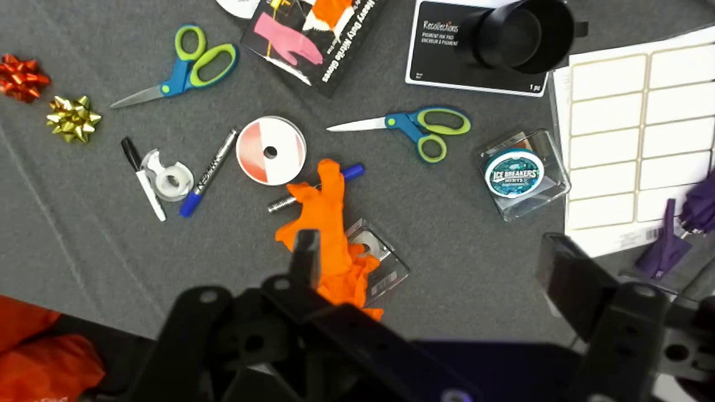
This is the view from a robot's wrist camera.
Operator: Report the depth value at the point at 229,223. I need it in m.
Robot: about 0.662 meters
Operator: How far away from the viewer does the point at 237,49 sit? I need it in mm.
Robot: about 570 millimeters
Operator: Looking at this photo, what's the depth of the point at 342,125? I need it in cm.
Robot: about 60.2 centimeters
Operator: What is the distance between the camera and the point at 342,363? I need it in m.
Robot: about 0.089 meters
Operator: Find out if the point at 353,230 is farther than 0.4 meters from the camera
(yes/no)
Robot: yes
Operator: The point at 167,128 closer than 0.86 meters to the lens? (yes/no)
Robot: yes
